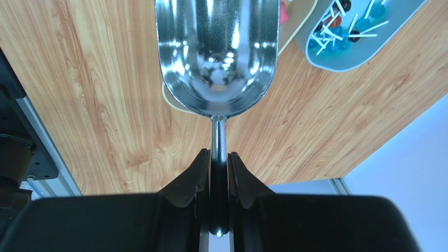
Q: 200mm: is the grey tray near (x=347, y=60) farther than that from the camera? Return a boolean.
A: True
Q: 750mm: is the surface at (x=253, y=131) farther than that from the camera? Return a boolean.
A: False
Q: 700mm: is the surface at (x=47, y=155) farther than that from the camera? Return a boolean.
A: False
